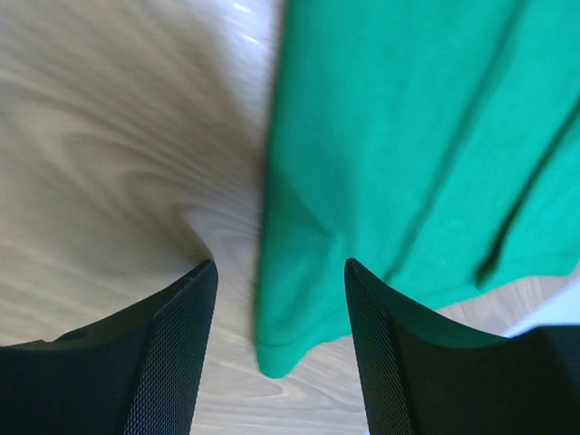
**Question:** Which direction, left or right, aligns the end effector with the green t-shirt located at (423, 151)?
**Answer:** right

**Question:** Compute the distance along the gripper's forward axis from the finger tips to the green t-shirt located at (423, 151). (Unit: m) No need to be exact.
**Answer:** 0.04 metres

